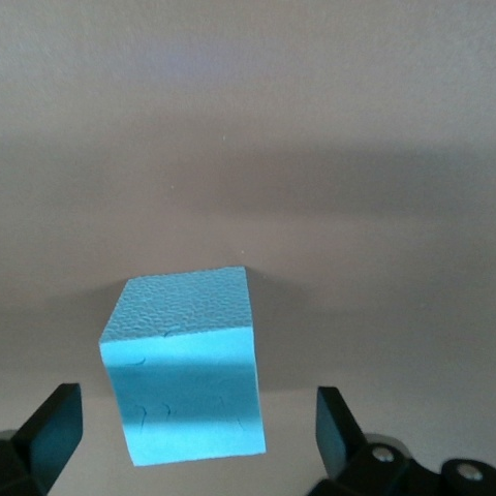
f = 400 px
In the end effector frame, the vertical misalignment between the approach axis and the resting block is 3 cm up.
